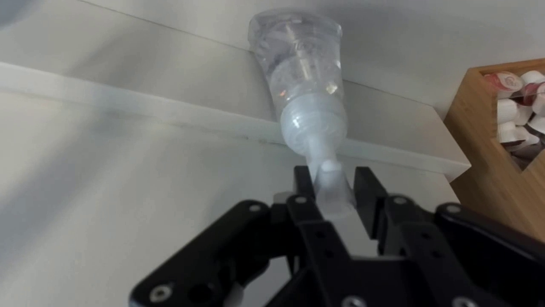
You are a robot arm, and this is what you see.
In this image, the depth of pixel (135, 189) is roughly 20.1 cm.
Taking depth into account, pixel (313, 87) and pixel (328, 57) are 4.4 cm apart.
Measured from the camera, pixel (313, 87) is 20.2 cm away.
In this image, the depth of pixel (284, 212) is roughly 12.7 cm.
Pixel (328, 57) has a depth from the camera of 23.2 cm.
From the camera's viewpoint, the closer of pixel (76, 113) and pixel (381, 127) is pixel (76, 113).
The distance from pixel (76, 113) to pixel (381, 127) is 27.9 cm.
